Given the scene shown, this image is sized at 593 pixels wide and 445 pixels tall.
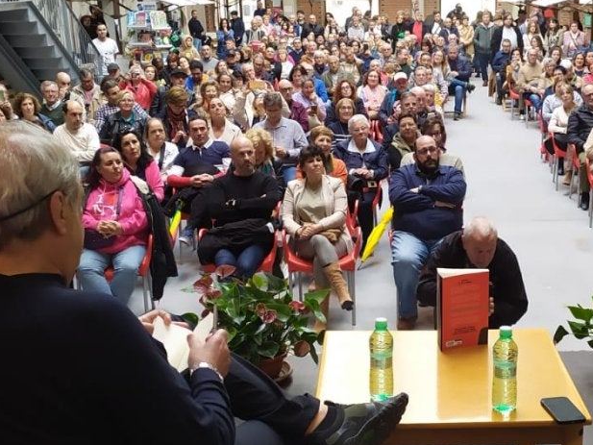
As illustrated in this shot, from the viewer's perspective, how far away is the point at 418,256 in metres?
5.48

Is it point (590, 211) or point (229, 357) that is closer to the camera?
point (229, 357)

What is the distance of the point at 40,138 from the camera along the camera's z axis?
183 cm

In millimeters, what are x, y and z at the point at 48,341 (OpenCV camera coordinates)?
(-427, 209, 1673)

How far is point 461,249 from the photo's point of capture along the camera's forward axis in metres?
4.35

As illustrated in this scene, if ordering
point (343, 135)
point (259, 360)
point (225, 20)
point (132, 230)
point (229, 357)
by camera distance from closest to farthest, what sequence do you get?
point (229, 357), point (259, 360), point (132, 230), point (343, 135), point (225, 20)

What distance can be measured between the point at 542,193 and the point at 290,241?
4247 millimetres

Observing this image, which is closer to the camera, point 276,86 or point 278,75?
point 276,86

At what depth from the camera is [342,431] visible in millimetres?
2391

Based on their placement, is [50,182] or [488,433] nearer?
[50,182]

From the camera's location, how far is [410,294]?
5.43 m

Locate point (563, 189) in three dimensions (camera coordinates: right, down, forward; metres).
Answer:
(2.73, -0.34, 9.28)

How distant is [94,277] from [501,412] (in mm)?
3411

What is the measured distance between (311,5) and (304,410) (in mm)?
28506

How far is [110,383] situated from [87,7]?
20.3m

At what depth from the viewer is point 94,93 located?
429 inches

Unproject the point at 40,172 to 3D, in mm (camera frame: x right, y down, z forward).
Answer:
(-463, -89, 1778)

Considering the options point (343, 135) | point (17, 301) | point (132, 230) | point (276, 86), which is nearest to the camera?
point (17, 301)

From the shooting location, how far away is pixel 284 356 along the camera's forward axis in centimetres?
413

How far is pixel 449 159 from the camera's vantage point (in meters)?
6.00

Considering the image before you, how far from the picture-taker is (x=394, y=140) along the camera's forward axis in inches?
302

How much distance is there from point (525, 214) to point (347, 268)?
10.2ft

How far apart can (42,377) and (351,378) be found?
1307 mm
